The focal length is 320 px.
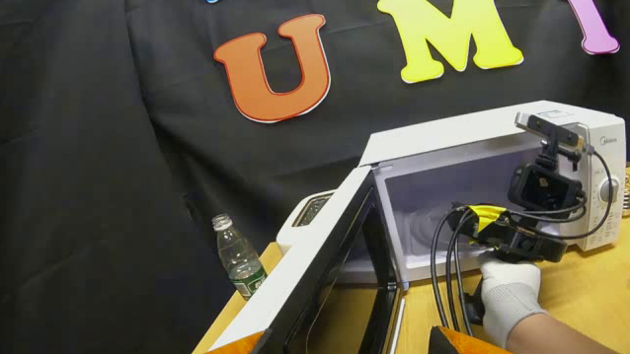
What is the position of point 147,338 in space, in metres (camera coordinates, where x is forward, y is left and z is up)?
(0.625, 0.448, -0.450)

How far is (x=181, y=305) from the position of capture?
0.731m

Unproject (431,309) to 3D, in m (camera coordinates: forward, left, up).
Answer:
(0.400, -0.165, -0.219)

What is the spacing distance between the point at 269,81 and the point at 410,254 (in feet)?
1.884

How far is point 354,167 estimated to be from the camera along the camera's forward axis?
2.578ft

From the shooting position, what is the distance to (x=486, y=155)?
1.167 ft

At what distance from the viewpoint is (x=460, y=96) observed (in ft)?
2.366

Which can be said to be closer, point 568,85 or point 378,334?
point 378,334

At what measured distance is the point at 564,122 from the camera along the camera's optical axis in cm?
33.4

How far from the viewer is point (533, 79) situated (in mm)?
659

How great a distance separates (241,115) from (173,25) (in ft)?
1.280

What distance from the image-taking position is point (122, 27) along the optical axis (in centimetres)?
69.1

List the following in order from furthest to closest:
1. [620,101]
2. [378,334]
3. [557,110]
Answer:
[620,101]
[557,110]
[378,334]

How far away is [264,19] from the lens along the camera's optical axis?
28.97 inches

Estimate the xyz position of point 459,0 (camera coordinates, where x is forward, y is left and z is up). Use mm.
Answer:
(656, -361, 550)

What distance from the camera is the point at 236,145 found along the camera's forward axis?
2.613 ft

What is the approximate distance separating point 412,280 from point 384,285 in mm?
75

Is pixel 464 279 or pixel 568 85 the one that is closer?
pixel 464 279

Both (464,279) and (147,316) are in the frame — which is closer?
(464,279)

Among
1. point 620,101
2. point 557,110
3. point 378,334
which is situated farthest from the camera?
point 620,101

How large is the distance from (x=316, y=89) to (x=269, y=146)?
201 mm

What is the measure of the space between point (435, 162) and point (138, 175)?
0.691m

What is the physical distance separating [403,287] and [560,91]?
73.5 centimetres
